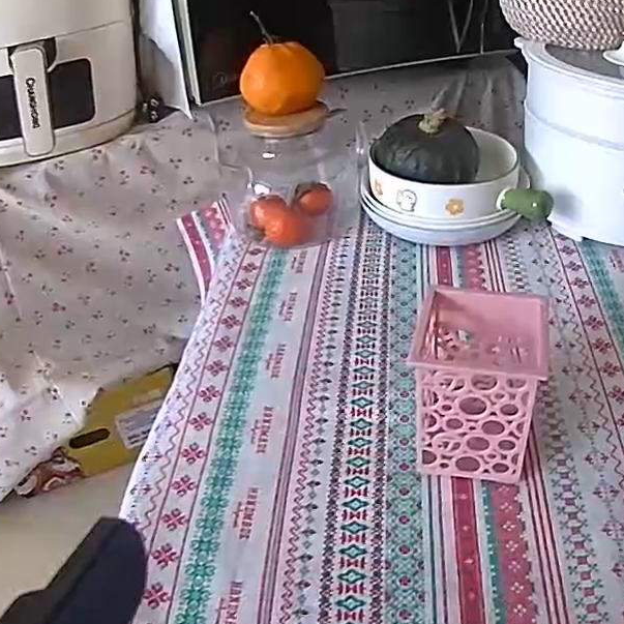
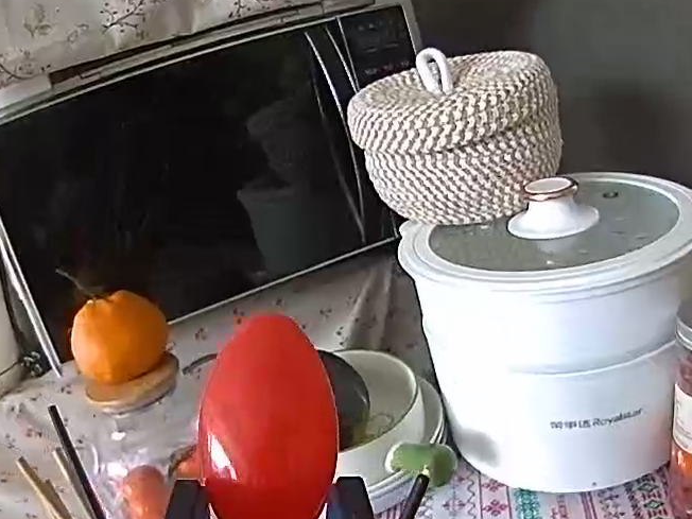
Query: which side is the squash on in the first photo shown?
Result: right
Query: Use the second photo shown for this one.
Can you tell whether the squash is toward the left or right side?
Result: left
